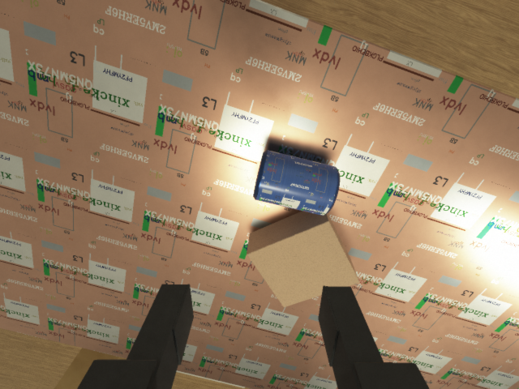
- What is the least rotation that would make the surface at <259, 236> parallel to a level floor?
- 90°.
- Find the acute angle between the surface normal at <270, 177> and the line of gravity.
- 21°.
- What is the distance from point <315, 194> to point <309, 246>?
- 10 cm.
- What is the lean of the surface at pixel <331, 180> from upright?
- 43°.
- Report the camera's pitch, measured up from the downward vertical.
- 27°.
